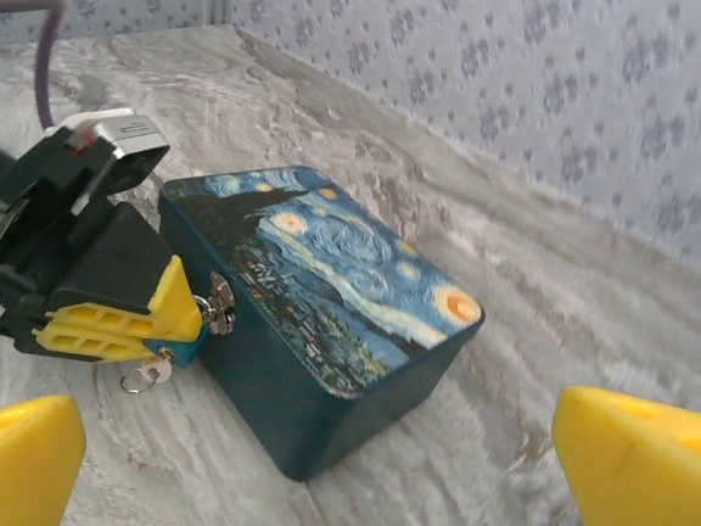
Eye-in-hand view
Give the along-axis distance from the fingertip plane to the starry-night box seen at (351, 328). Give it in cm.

12.1 cm

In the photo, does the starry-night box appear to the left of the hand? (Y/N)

N

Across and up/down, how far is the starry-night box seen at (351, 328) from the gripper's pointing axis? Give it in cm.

1.8 cm to the right, 6.8 cm down

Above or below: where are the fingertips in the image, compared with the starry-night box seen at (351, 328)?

below

